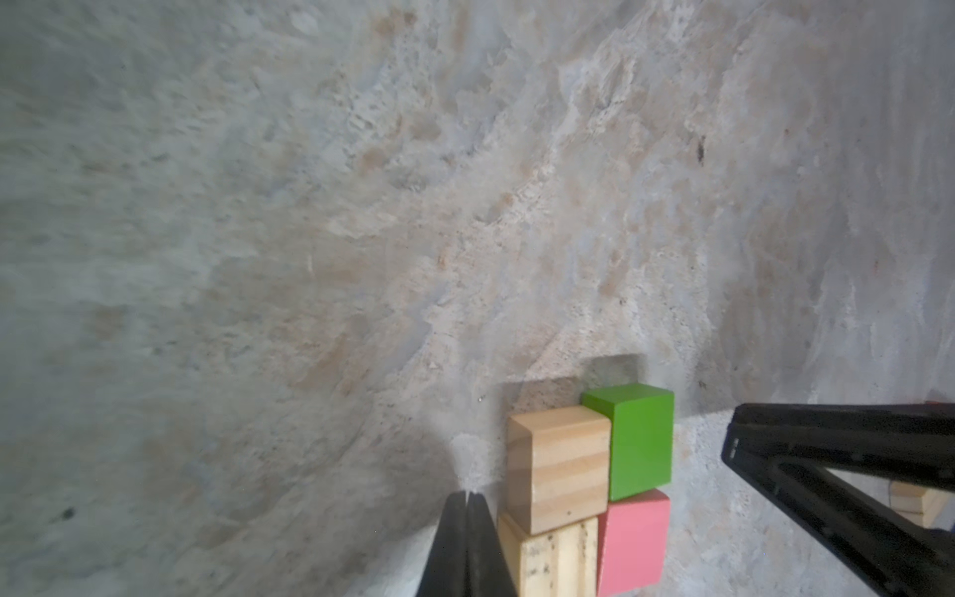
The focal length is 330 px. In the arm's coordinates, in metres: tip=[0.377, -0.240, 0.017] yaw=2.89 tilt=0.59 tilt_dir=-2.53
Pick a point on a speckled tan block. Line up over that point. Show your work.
Speckled tan block: pixel (547, 558)
Spot straight below the gripper: (446, 496)
Error right in the picture ≈ 0.027 m
Error up in the picture ≈ -0.018 m
Picture right, in the arm's axes = (cos(yaw), sin(yaw)) = (cos(2.89), sin(2.89)) = (-0.969, 0.249)
Picture up, in the arm's axes = (-sin(yaw), cos(yaw)) = (-0.249, -0.969)
Move = error right * picture right + error up * picture up = 0.027 * (-0.969, 0.249) + (-0.018) * (-0.249, -0.969) = (-0.022, 0.024) m
Target = tip + move = (0.377, -0.240) + (-0.022, 0.024) = (0.355, -0.216) m
Distance to move = sqrt((-0.022)^2 + 0.024^2) = 0.033 m
Lined up before the move (within 0.02 m)? 0.033 >= 0.02, so no
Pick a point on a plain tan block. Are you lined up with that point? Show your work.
Plain tan block: pixel (558, 465)
Spot straight below the gripper: (446, 496)
Error right in the picture ≈ 0.030 m
Error up in the picture ≈ 0.009 m
Picture right, in the arm's axes = (cos(yaw), sin(yaw)) = (cos(2.89), sin(2.89)) = (-0.969, 0.249)
Picture up, in the arm's axes = (-sin(yaw), cos(yaw)) = (-0.249, -0.969)
Move = error right * picture right + error up * picture up = 0.030 * (-0.969, 0.249) + 0.009 * (-0.249, -0.969) = (-0.031, -0.001) m
Target = tip + move = (0.377, -0.240) + (-0.031, -0.001) = (0.346, -0.241) m
Distance to move = sqrt((-0.031)^2 + (-0.001)^2) = 0.031 m
Lined up (within 0.02 m)? 0.031 >= 0.02, so no
